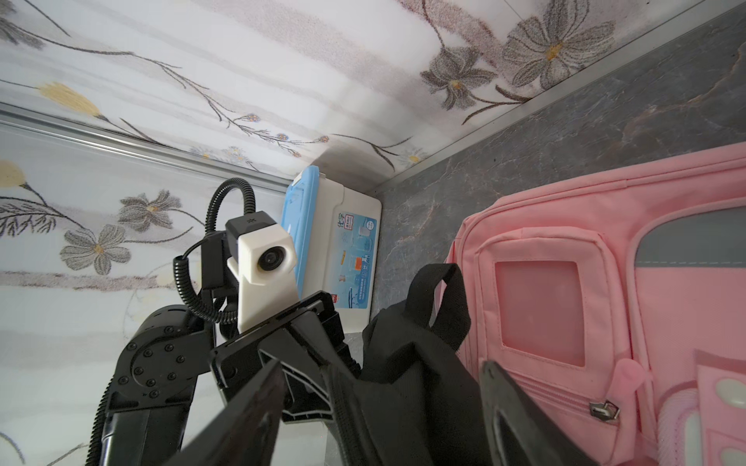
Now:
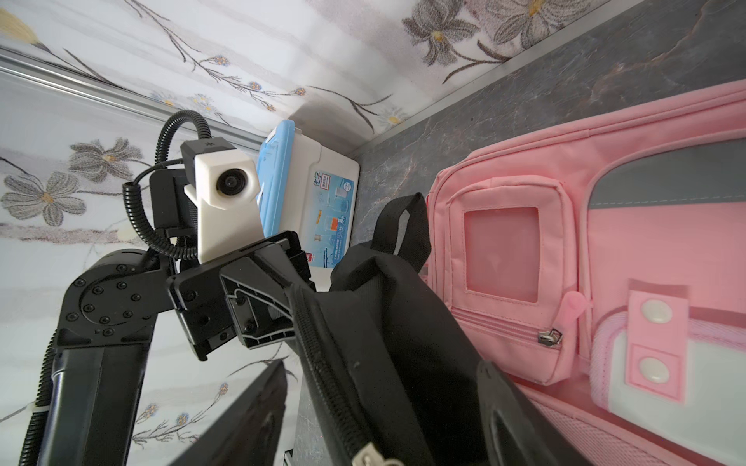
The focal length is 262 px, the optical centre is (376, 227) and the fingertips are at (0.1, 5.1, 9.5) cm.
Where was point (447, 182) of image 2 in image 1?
[473, 229]
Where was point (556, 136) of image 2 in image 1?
[590, 186]
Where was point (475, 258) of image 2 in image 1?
[510, 311]
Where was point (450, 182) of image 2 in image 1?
[477, 230]
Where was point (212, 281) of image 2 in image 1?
[251, 355]
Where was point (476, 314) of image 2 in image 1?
[515, 374]
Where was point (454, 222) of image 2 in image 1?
[484, 272]
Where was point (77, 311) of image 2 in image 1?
[128, 374]
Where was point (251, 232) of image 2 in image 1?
[287, 298]
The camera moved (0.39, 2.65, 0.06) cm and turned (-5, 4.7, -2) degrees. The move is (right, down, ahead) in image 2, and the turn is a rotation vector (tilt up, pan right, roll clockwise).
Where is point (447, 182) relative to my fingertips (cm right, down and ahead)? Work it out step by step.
Same point in image 1: (473, 229)
Lens distortion: small, but non-square pixels can throw off triangulation
Depth ≈ 28.5 cm
Right of the camera ≈ 7.7 cm
Down from the camera ≈ -4.6 cm
From the fingertips = (right, down, depth) − fingertips = (7.7, -4.6, 28.5) − (0.1, 5.1, 9.5) = (7.6, -9.7, 19.0) cm
Would closing now pinch that exact spot? no
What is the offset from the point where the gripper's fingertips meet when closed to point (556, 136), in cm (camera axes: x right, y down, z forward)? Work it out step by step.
Same point in image 1: (590, 186)
Lens distortion: small, but non-square pixels can throw off triangulation
Depth ≈ 21.1 cm
Right of the camera ≈ 14.4 cm
Down from the camera ≈ -6.8 cm
From the fingertips = (right, down, depth) − fingertips = (14.4, -6.8, 21.1) − (0.1, 5.1, 9.5) = (14.3, -11.9, 11.6) cm
Would closing now pinch that exact spot? no
